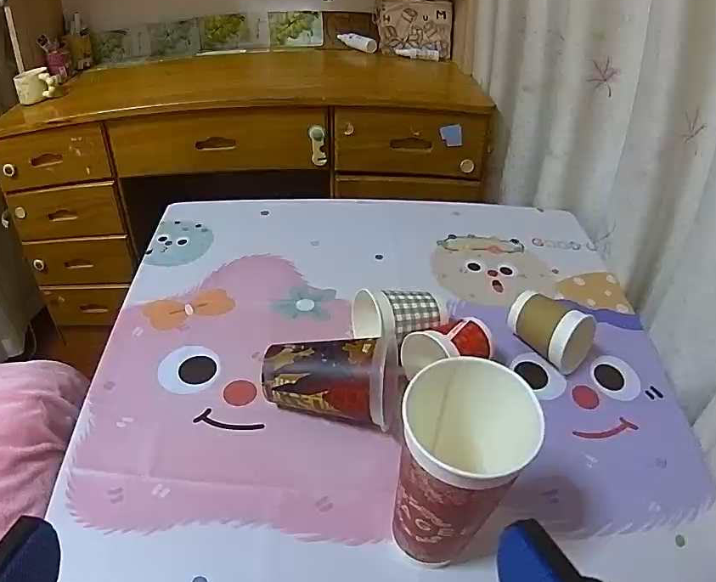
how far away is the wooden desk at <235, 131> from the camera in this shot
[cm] 118.5
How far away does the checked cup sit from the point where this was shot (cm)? 57.0
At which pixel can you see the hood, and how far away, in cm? not found
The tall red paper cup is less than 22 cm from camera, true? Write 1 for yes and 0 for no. 0
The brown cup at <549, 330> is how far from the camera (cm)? 57.6
